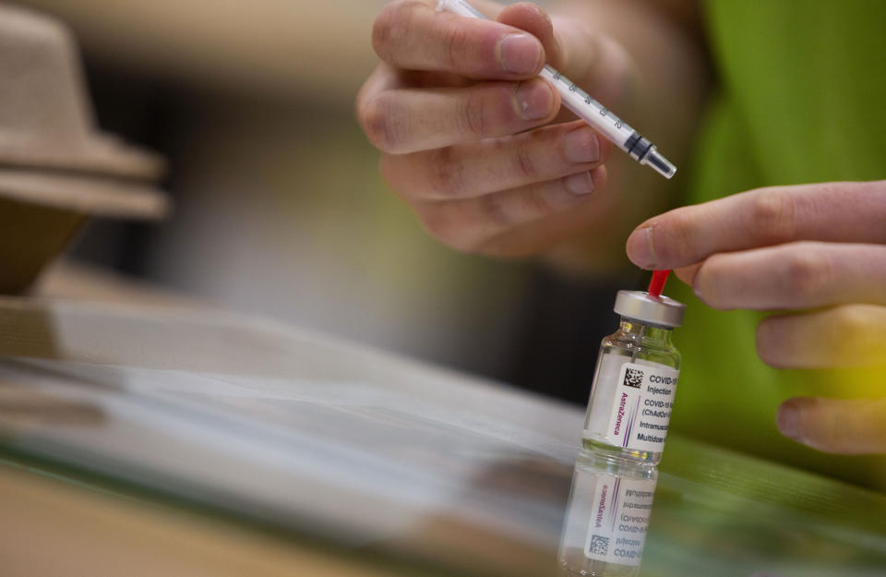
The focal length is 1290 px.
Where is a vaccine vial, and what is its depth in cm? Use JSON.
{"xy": [636, 379], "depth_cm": 37.0}
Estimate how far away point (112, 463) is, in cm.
27.3
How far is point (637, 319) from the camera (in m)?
0.379
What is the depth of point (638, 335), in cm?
38.6
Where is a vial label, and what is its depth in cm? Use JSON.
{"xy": [641, 406], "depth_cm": 37.1}
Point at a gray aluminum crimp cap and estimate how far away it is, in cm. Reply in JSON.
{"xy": [650, 308], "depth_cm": 37.6}
